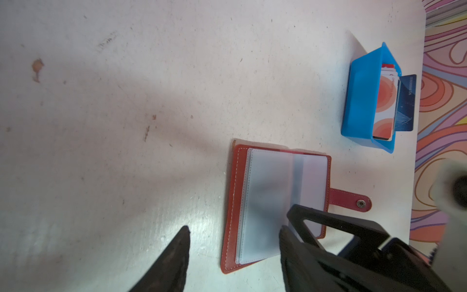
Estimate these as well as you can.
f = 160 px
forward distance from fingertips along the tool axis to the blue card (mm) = 188
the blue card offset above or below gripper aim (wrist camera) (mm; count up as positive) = 31
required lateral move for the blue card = right
